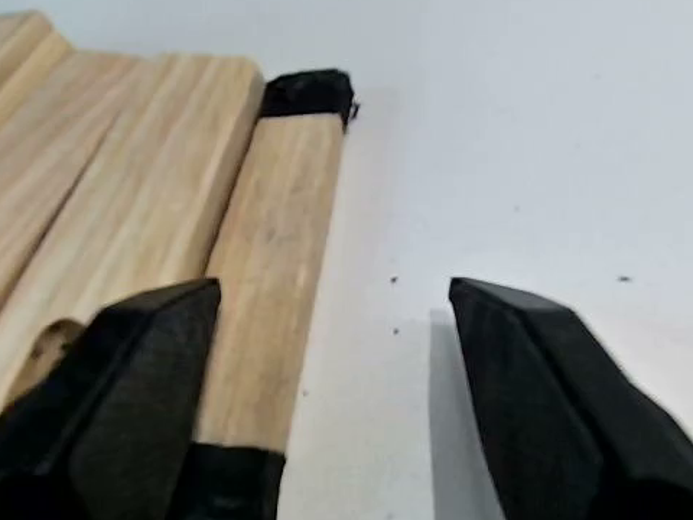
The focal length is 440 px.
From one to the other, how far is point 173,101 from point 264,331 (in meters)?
0.078

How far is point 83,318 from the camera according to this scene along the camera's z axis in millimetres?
90

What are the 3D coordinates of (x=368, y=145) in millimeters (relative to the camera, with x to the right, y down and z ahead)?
(7, -36, 139)

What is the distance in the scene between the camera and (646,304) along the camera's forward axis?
101 mm

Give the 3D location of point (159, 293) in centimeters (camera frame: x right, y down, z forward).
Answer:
(-3.6, 0.7, 8.3)

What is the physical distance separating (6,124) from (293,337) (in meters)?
0.117

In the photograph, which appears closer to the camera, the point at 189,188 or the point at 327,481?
the point at 327,481

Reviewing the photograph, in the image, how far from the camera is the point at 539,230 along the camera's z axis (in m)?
0.115

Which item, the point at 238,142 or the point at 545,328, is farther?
the point at 238,142

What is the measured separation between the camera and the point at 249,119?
0.429 ft

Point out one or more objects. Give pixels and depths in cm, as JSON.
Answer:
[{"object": "black-tipped crossbar", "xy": [272, 270], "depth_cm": 10.5}]

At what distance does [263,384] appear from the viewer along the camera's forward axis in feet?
0.293

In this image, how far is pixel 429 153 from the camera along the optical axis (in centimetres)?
13.4

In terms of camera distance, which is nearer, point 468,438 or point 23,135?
point 468,438

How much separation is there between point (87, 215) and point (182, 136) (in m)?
0.033

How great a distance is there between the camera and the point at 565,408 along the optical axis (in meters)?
0.058

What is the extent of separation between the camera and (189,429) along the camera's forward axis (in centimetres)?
8.1
